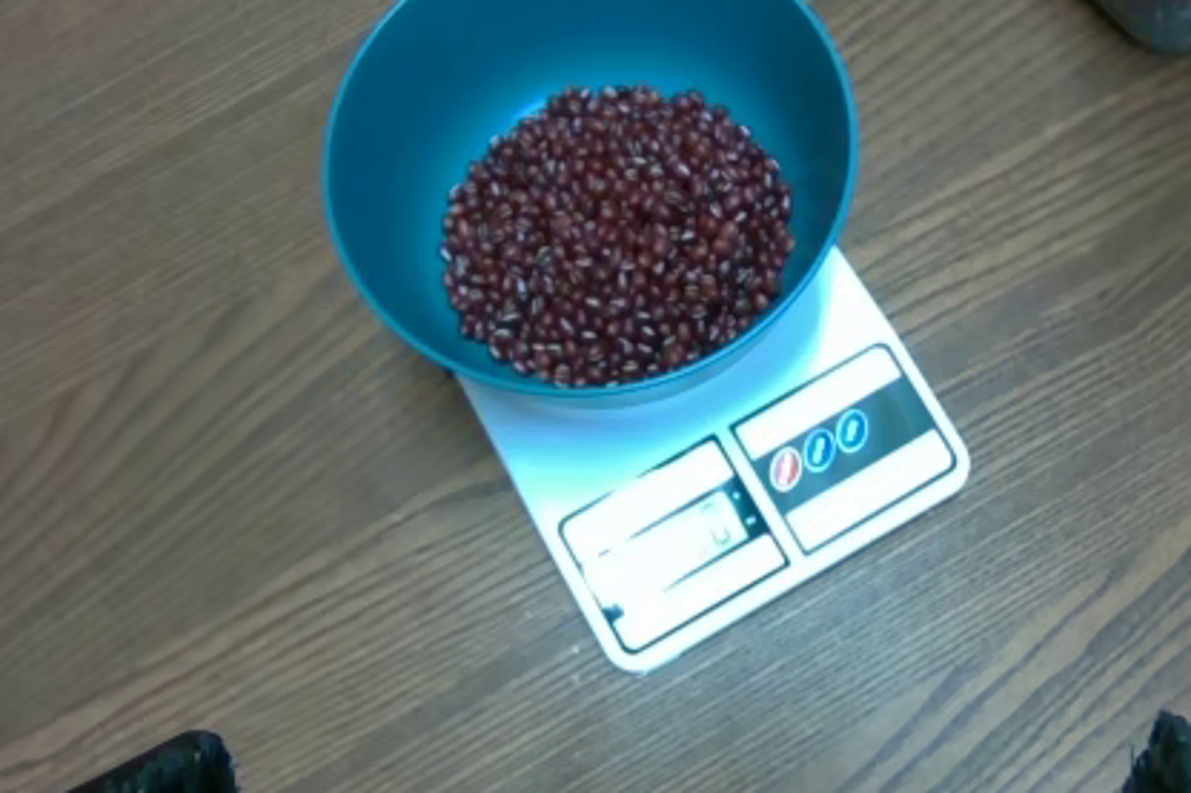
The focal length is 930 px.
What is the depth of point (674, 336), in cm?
32.1
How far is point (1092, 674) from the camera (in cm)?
33.6
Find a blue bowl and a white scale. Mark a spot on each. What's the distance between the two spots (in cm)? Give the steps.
Blue bowl: at (536, 18), depth ≈ 33.3 cm
White scale: at (702, 496), depth ≈ 34.2 cm
Gap in the image plane ≈ 18.2 cm
Depth gap = 34.2 - 33.3 = 0.9 cm
Straight-line distance = √(gap in the image plane² + depth gap²) = √(18.2² + 0.9²) = 18.2 cm
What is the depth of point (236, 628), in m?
0.357
